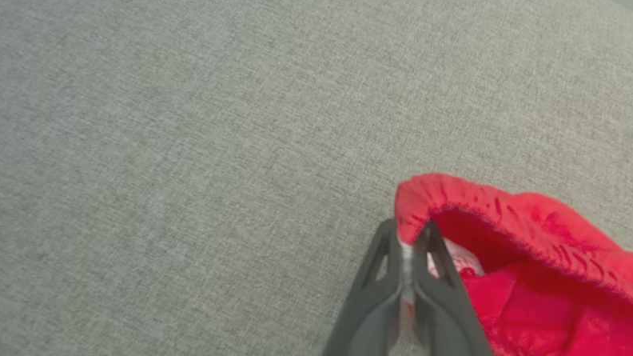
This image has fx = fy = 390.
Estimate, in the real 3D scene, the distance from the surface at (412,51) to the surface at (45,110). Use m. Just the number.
0.169
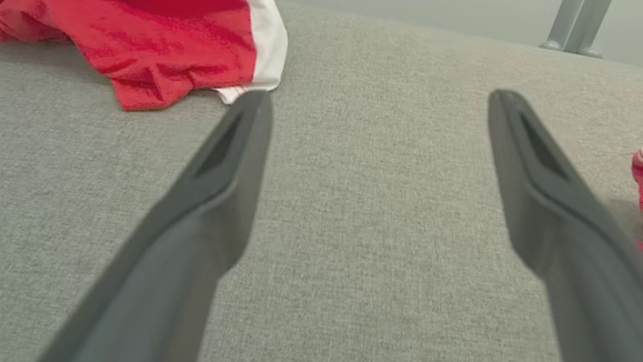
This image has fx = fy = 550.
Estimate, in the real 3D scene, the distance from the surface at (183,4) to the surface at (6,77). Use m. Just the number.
0.125
